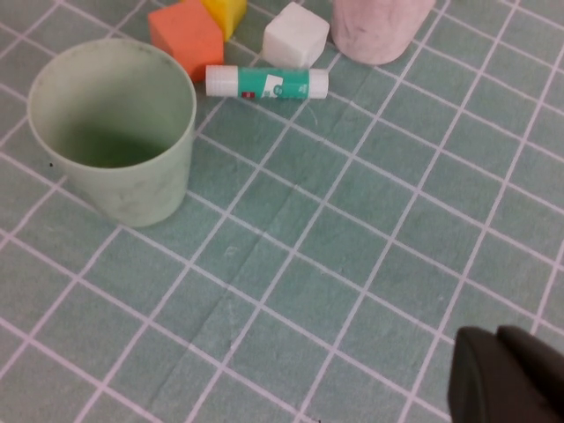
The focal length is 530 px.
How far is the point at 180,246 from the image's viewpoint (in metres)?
0.342

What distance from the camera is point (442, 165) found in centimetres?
38.8

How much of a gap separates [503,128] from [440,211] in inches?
3.71

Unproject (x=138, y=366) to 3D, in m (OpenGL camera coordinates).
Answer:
(-0.078, -0.085, -0.307)

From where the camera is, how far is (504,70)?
0.432m

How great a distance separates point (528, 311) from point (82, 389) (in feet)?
0.905

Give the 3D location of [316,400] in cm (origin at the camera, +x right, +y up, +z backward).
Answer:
(2.4, -10.5, -30.9)

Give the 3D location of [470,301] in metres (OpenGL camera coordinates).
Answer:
(0.125, -0.053, -0.345)

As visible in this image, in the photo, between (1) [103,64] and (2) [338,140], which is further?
(2) [338,140]

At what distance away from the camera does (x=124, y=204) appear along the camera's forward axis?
0.302 meters

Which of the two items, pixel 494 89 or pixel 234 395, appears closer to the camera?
pixel 234 395

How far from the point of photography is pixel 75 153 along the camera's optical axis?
304 mm

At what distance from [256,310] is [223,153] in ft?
0.379

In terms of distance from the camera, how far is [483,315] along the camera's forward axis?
13.44 inches

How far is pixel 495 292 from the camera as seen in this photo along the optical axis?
0.349 m

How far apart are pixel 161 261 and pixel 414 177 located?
0.610 feet

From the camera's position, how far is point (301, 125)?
39.1 centimetres

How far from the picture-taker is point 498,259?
0.359 metres

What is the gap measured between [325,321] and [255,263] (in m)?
0.058

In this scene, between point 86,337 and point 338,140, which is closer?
point 86,337

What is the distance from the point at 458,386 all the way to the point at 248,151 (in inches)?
11.31
